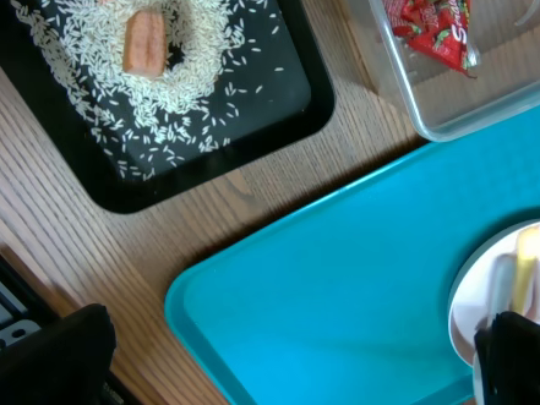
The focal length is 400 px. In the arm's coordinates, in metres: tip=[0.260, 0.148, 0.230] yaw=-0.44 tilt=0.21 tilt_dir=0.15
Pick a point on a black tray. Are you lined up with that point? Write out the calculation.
Black tray: at (272, 129)
Going straight down, the gripper lands at: (250, 129)
Offset right in the image ≈ 0.017 m
Offset up in the image ≈ 0.000 m
Image right, in the arm's axes = (cos(yaw), sin(yaw)) = (cos(-0.44), sin(-0.44)) = (0.905, -0.426)
Image up, in the arm's axes = (-sin(yaw), cos(yaw)) = (0.426, 0.905)
Move = offset right × image right + offset up × image up = 0.017 × (0.905, -0.426) + 0.000 × (0.426, 0.905) = (0.015, -0.007) m
Goal = tip + move = (0.260, 0.148) + (0.015, -0.007) = (0.275, 0.141) m
Distance to move = √(0.015² + (-0.007)²) = 0.017 m
Lined up (within 0.02 m)? 0.017 < 0.02, so yes
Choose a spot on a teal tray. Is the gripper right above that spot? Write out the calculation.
Teal tray: at (305, 315)
Going straight down, the gripper lands at: (250, 129)
Offset right in the image ≈ 0.047 m
Offset up in the image ≈ -0.182 m
Image right, in the arm's axes = (cos(yaw), sin(yaw)) = (cos(-0.44), sin(-0.44)) = (0.905, -0.426)
Image up, in the arm's axes = (-sin(yaw), cos(yaw)) = (0.426, 0.905)
Move = offset right × image right + offset up × image up = 0.047 × (0.905, -0.426) + (-0.182) × (0.426, 0.905) = (-0.035, -0.185) m
Goal = tip + move = (0.260, 0.148) + (-0.035, -0.185) = (0.225, -0.037) m
Distance to move = √((-0.035)² + (-0.185)²) = 0.188 m
Lined up (within 0.02 m)? 0.188 ≥ 0.02, so no
